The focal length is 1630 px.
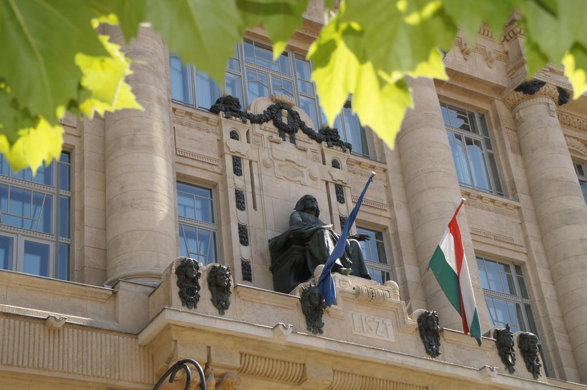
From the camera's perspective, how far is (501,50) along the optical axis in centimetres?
4667

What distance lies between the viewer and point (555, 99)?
46.1 meters

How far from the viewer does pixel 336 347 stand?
27.6m

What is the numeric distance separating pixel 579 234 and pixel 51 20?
35.4 metres

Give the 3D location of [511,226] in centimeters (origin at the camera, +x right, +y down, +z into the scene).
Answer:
(556, 81, 4148)

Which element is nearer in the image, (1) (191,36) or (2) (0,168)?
(1) (191,36)

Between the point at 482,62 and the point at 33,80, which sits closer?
the point at 33,80

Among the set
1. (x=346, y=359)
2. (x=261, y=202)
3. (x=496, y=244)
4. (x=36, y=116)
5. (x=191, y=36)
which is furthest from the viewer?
(x=496, y=244)

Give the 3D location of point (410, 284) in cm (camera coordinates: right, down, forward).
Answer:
(260, 200, 3625)

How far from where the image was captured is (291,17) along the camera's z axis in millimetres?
6935

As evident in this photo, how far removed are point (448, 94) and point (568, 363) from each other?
976cm

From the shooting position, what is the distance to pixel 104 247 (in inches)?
1184

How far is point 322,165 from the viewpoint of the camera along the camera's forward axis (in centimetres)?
3652

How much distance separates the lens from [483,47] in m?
46.3

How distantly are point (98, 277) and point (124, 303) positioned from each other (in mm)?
2514

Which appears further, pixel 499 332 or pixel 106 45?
pixel 499 332

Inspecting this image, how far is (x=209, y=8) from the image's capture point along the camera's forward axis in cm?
646

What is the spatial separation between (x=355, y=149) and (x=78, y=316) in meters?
14.8

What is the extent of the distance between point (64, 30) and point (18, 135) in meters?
1.29

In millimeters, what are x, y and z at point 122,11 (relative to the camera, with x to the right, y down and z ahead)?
(-729, -780, 6935)

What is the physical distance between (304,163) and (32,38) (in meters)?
29.3

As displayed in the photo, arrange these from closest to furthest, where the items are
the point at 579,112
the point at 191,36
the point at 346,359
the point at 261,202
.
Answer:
the point at 191,36 → the point at 346,359 → the point at 261,202 → the point at 579,112

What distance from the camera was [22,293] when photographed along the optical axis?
25.9m
